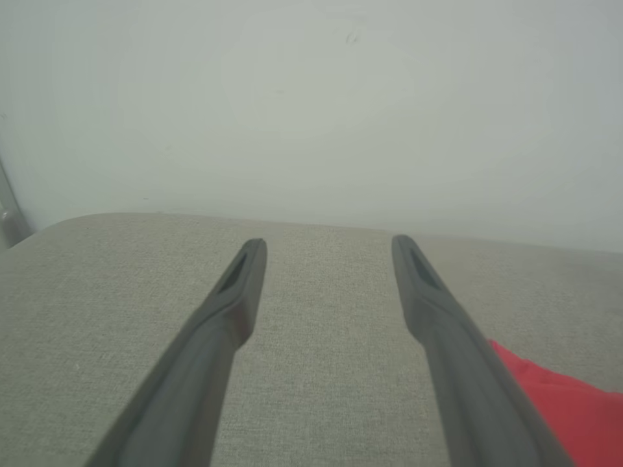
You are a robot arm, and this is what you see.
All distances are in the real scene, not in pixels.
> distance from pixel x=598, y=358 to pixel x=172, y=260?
It's about 0.445m.
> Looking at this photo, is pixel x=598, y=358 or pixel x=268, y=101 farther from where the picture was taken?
Pixel x=268, y=101 is the more distant one.
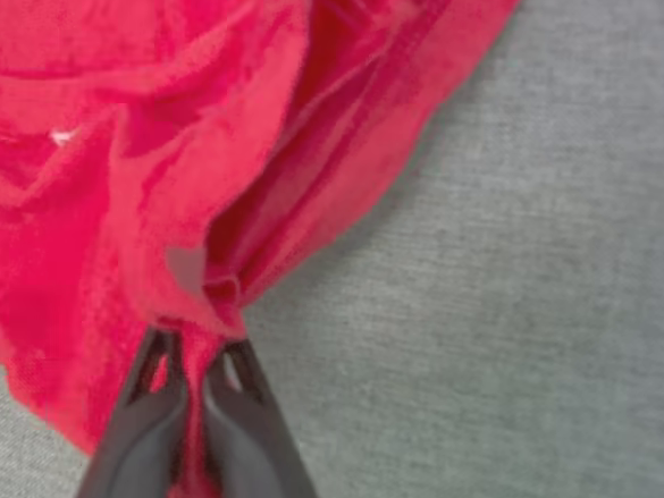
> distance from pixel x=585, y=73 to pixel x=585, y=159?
It's about 0.018m.
